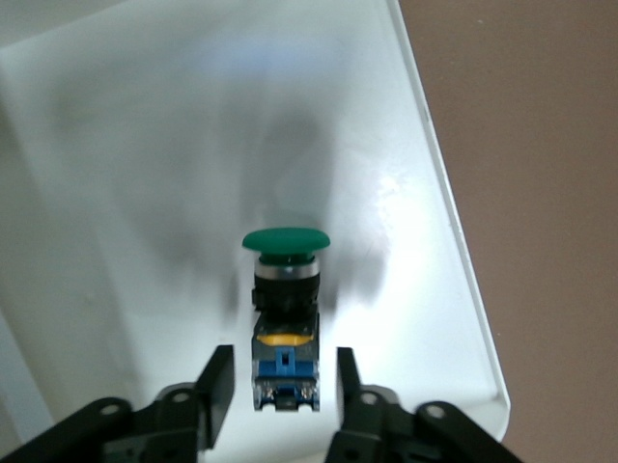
> To aim at the green button located at (x=286, y=300), must I shift up or down in what my camera sees?
up
> Checking: how far is the green button located at (x=286, y=300) from my camera right now? Report lengths in centimetres.
18.1 cm
